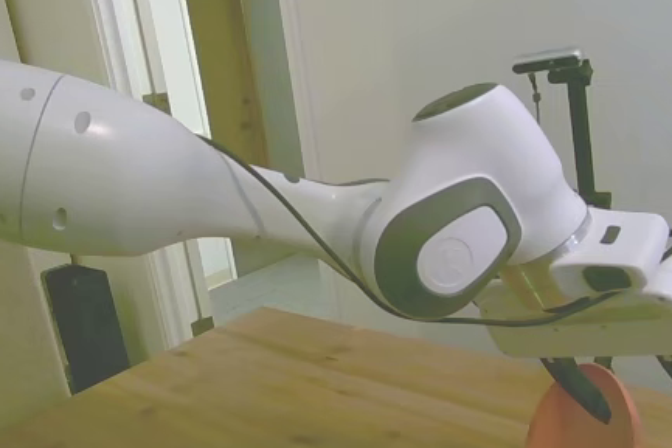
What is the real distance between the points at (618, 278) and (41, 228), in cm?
37.5
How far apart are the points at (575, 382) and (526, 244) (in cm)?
18.8
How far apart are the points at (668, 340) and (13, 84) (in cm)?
47.1
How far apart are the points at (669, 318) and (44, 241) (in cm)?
42.5
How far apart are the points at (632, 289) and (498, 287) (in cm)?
13.1
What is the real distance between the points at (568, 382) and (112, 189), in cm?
43.5
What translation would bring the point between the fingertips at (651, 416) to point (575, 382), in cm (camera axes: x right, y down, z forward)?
-6.3, -2.7, 1.4
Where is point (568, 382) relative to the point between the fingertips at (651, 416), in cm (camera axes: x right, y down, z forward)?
-6.7, -2.6, 1.9
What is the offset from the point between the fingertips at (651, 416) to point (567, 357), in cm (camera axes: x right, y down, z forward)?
-7.4, -5.2, 0.5
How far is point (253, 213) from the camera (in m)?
0.484
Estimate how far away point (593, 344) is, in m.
0.502
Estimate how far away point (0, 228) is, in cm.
34.6
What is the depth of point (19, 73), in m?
0.343
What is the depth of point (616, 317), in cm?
46.9
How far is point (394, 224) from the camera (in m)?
0.408
